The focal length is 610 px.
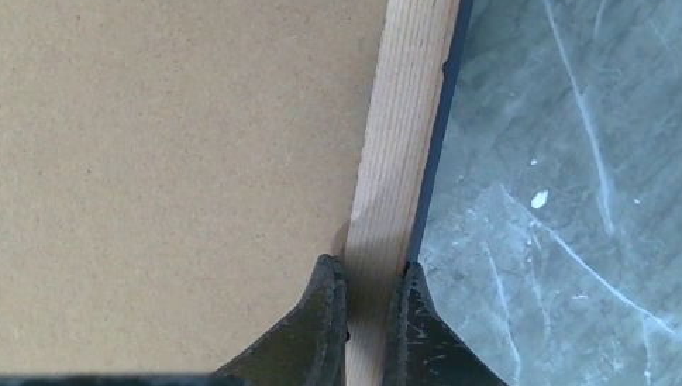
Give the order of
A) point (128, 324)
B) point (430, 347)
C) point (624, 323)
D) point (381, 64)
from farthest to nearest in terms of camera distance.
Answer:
1. point (624, 323)
2. point (128, 324)
3. point (381, 64)
4. point (430, 347)

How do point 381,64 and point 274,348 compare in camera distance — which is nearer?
point 274,348

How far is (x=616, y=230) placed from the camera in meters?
0.232

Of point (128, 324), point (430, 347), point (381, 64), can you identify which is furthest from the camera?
point (128, 324)

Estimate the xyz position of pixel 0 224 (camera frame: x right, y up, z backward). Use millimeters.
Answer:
(-103, -10, -196)

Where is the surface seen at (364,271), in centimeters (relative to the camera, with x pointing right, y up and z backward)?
(0.6, -1.8, -13.8)

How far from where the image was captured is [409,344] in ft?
0.298

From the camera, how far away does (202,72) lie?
0.173 m

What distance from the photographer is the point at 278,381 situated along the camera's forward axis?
7.8cm

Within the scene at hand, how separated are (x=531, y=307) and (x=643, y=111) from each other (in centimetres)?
9.0

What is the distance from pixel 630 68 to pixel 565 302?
9.7 centimetres

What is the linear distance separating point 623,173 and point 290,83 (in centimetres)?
13.6

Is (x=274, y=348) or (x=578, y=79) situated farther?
(x=578, y=79)

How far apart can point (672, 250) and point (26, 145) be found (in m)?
0.232

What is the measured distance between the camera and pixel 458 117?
22.5 cm

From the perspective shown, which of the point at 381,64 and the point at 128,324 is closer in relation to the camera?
the point at 381,64

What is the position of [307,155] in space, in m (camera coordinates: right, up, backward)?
(-0.009, 0.010, -0.174)

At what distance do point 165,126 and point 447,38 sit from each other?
91 mm

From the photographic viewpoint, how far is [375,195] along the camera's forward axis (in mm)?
135

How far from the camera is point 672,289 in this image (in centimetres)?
23.7

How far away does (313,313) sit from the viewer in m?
0.107

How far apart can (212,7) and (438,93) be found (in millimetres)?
74

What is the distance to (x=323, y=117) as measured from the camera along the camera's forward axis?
0.170 m
